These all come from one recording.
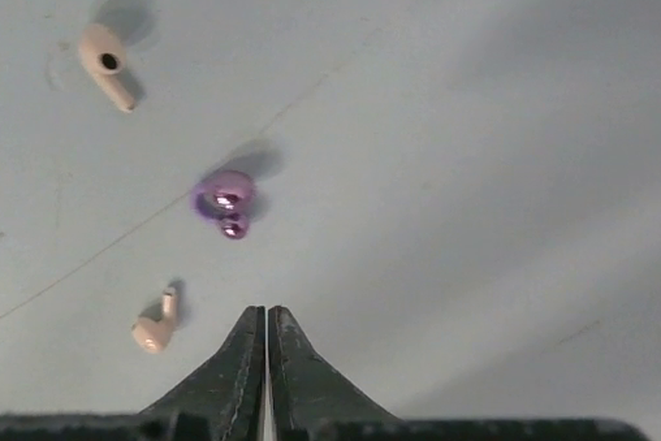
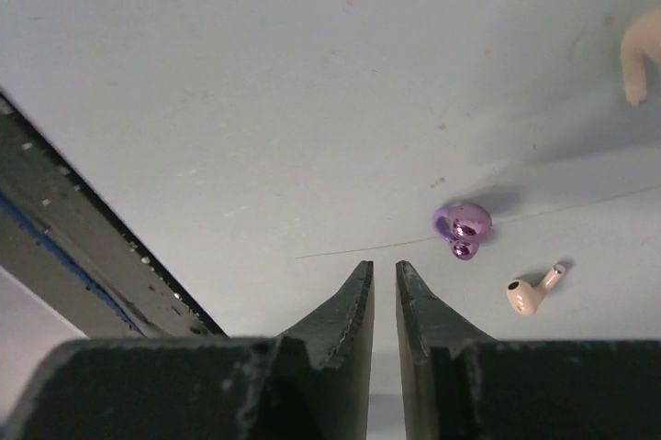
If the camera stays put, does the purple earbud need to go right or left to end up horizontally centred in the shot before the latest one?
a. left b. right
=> b. right
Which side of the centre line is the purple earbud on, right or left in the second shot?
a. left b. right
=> b. right
